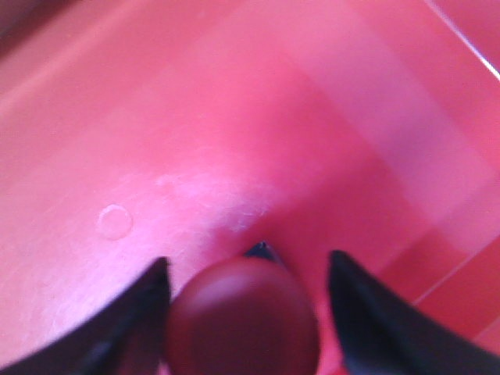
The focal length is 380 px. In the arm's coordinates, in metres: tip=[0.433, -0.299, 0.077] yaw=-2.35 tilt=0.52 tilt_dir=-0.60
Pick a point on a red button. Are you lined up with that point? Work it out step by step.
Red button: pixel (241, 320)
Where the gripper would land: (257, 283)
Gap right in the image ≈ -0.001 m
Gap up in the image ≈ -0.006 m
Image right, in the arm's axes = (cos(yaw), sin(yaw)) = (cos(-2.35), sin(-2.35)) = (-0.703, -0.711)
Image up, in the arm's axes = (-sin(yaw), cos(yaw)) = (0.711, -0.703)
Move = gap right * image right + gap up * image up = -0.001 * (-0.703, -0.711) + (-0.006) * (0.711, -0.703) = (-0.004, 0.005) m
Goal = tip + move = (0.433, -0.299) + (-0.004, 0.005) = (0.429, -0.294) m
Distance to move = sqrt((-0.004)^2 + 0.005^2) = 0.006 m
Lined up (within 0.02 m)? 0.006 < 0.02, so yes
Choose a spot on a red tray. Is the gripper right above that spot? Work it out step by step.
Red tray: pixel (235, 118)
Where the gripper would land: (257, 283)
Gap right in the image ≈ -0.012 m
Gap up in the image ≈ 0.068 m
Image right, in the arm's axes = (cos(yaw), sin(yaw)) = (cos(-2.35), sin(-2.35)) = (-0.703, -0.711)
Image up, in the arm's axes = (-sin(yaw), cos(yaw)) = (0.711, -0.703)
Move = gap right * image right + gap up * image up = -0.012 * (-0.703, -0.711) + 0.068 * (0.711, -0.703) = (0.057, -0.039) m
Goal = tip + move = (0.433, -0.299) + (0.057, -0.039) = (0.490, -0.338) m
Distance to move = sqrt(0.057^2 + (-0.039)^2) = 0.069 m
Lined up (within 0.02 m)? 0.069 >= 0.02, so no
